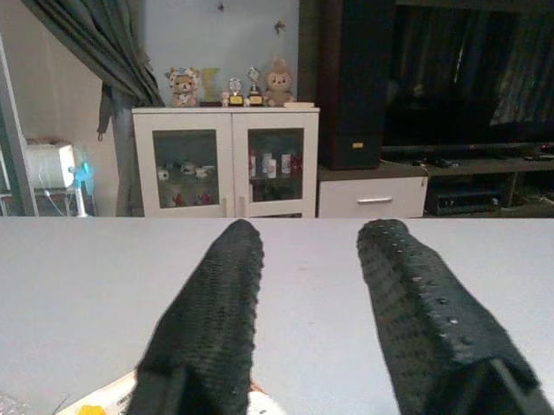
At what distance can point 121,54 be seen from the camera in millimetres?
1292

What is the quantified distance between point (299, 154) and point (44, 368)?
109.7 cm

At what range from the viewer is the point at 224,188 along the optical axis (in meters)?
1.274

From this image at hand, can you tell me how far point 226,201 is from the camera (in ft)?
4.161

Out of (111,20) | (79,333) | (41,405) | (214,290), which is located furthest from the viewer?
(111,20)

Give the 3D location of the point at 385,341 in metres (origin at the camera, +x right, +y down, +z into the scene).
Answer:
(0.023, 0.029, 0.076)

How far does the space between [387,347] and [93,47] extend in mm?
1475

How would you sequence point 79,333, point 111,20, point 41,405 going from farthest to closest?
point 111,20, point 79,333, point 41,405

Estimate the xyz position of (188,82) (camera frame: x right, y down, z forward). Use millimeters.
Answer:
(-328, -464, 1327)

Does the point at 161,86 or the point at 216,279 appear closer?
the point at 216,279

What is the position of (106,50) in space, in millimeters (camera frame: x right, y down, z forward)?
(-606, -557, 1270)

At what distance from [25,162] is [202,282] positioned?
160.5cm

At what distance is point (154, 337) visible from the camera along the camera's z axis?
0.063 m

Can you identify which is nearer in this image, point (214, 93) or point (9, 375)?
point (9, 375)

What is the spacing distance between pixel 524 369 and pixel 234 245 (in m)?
0.059

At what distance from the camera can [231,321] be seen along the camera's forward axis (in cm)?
6.2

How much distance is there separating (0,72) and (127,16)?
486 mm

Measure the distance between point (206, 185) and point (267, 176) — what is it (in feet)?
0.734

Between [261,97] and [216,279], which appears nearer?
[216,279]

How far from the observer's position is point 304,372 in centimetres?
29.9

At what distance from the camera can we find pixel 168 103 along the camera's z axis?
1.402 metres

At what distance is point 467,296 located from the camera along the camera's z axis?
0.216 ft

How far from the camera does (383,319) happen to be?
77 millimetres
